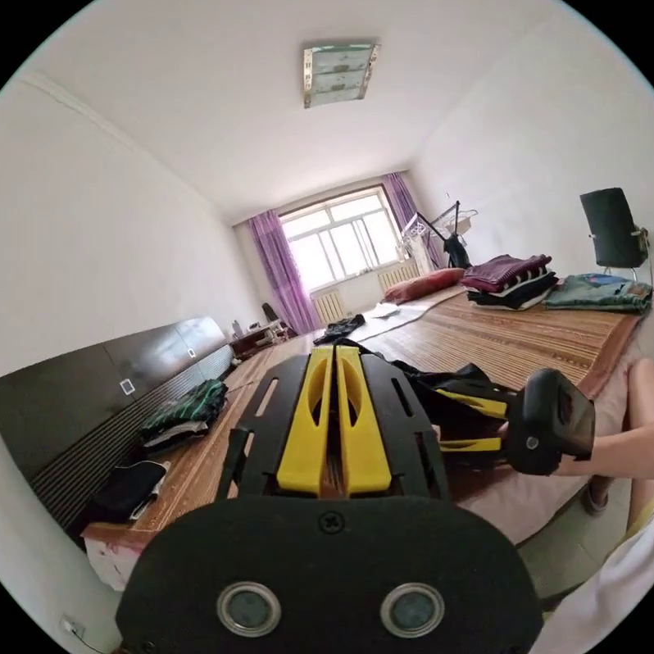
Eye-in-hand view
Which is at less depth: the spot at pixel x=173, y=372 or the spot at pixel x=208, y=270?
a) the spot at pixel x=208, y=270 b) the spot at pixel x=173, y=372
b) the spot at pixel x=173, y=372
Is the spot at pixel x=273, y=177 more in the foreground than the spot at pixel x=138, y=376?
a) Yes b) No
b) No
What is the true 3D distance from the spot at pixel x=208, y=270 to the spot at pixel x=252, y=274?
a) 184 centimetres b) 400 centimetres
a) 184 centimetres
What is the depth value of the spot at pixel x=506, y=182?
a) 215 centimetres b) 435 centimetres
a) 215 centimetres
